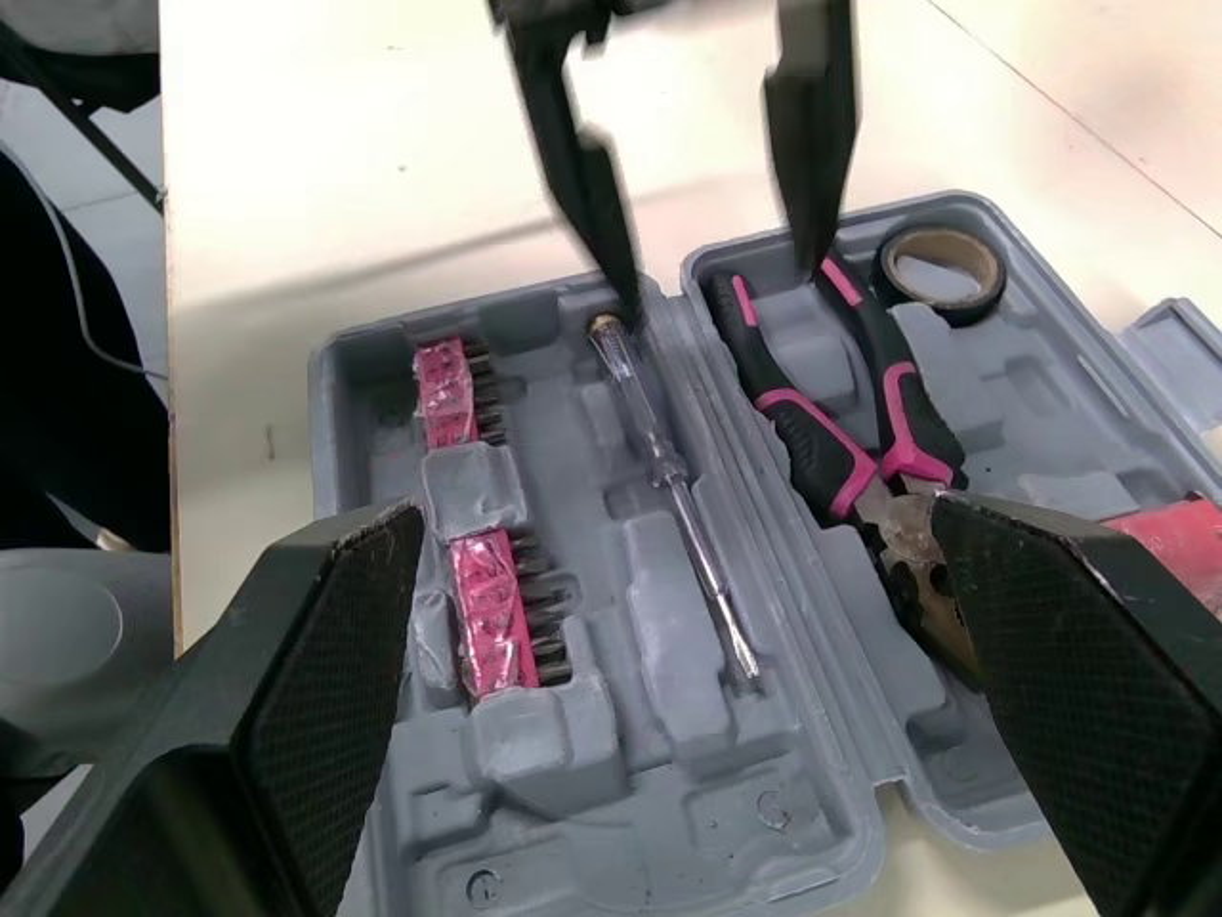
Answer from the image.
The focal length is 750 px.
In a 1x2 grid whose cells are indexed by decreasing x, which cell contains the black tape roll, column 1 or column 0? Column 0.
After a pan to centre the black tape roll that goes twice as far as needed, on which side of centre does the black tape roll end up, left or right? Left.
